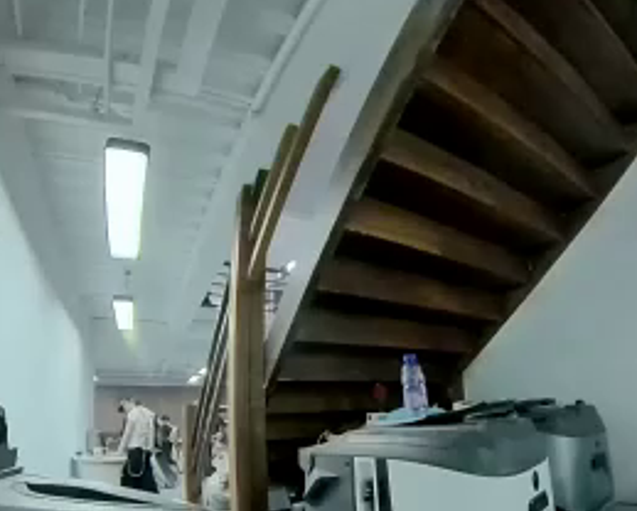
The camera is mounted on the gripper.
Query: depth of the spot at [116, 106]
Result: 5.4 feet
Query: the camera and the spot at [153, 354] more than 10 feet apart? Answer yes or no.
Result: Yes
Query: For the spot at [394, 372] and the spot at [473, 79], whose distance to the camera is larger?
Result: The spot at [394, 372]
